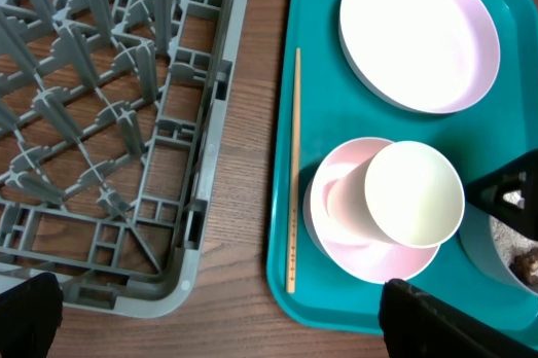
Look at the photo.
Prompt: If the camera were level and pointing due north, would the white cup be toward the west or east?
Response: east

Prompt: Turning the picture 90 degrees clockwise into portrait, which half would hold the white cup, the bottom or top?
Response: bottom

